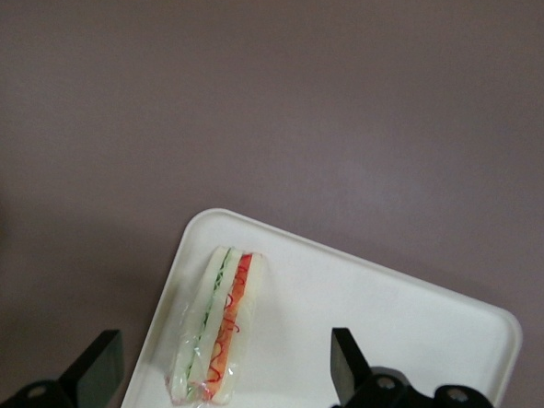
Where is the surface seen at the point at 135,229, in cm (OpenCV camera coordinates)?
(-13.5, 2.6, 35.4)

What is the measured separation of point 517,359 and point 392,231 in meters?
0.20

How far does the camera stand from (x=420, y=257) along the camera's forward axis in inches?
14.77

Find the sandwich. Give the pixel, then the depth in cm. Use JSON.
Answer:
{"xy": [216, 327], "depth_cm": 35.0}

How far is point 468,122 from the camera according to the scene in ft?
1.25

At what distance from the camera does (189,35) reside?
1.183ft

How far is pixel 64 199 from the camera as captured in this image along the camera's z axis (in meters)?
0.35

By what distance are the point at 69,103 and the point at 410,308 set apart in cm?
40.3

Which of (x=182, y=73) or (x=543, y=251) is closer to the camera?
(x=182, y=73)

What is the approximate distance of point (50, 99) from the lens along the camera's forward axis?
1.146 ft

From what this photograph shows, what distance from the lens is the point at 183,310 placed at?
353 millimetres

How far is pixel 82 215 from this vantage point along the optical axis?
13.77 inches

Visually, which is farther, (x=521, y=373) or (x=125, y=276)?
(x=521, y=373)

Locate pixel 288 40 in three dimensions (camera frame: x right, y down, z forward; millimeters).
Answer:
(17, -166, 368)

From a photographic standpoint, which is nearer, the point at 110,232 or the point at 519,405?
the point at 110,232

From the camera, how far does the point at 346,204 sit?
1.214ft

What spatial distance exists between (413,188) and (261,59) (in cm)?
20.7

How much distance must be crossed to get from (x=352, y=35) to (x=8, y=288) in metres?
0.43

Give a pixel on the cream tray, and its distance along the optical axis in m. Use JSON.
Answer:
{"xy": [374, 310], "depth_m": 0.369}
